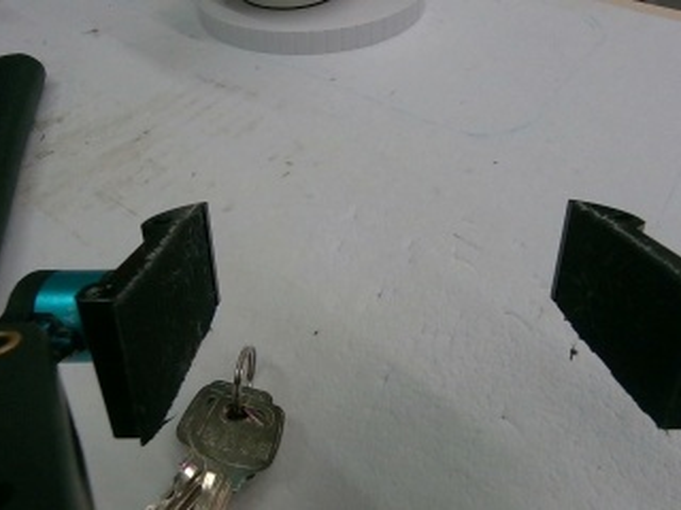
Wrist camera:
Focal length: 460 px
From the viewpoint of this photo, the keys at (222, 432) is 0.125 m away.
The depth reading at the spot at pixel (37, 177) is 0.222 m.
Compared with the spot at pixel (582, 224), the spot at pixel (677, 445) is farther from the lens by 0.028 m.
